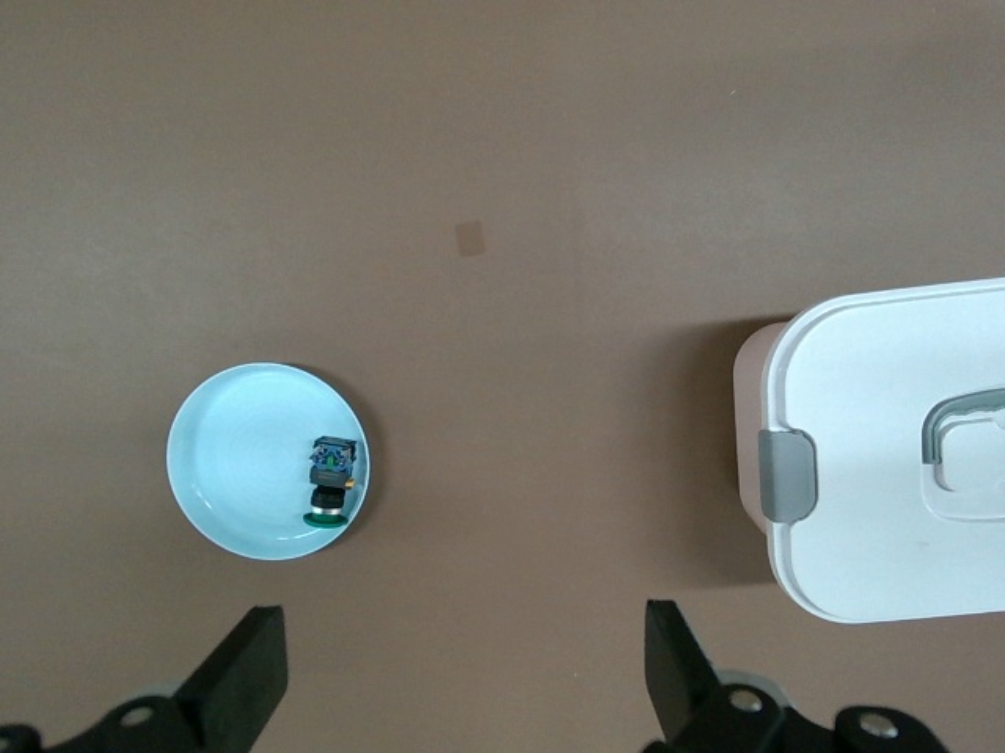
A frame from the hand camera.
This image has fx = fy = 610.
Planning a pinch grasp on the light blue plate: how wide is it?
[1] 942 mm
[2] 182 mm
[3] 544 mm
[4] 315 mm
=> 2
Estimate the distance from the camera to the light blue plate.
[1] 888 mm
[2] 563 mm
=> 2
